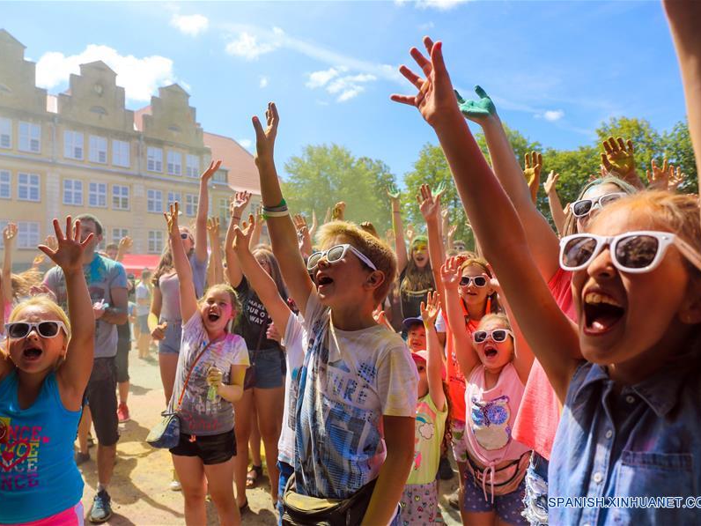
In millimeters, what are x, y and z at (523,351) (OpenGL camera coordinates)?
(931, -480, -2494)

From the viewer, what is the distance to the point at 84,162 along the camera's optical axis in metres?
30.9

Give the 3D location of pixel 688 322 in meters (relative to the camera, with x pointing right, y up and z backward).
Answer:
(0.71, -0.12, -0.99)

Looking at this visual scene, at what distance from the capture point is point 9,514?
2.10m

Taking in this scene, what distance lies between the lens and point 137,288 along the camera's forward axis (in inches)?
444

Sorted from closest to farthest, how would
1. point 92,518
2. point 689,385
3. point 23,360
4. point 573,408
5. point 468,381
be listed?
point 689,385
point 573,408
point 23,360
point 468,381
point 92,518

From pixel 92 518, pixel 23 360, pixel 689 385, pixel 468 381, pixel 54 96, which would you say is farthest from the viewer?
pixel 54 96

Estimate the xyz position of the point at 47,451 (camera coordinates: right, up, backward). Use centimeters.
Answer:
(-150, -93, -219)

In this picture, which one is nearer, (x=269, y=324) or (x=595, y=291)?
(x=595, y=291)

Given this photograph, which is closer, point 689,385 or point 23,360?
point 689,385

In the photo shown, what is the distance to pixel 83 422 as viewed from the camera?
15.1ft

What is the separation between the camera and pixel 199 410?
3025 mm

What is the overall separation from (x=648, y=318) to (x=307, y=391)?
1.28 metres

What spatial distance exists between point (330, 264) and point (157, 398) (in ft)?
20.3

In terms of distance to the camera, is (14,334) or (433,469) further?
(433,469)

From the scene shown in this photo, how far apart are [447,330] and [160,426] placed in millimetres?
2097

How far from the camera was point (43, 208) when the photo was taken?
28.9 meters

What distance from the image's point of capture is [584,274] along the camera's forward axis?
108 centimetres

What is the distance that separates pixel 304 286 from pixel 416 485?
159cm

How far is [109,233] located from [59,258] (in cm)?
3339

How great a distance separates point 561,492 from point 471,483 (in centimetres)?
178

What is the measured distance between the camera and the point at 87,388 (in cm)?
408

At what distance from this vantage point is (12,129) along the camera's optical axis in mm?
28008
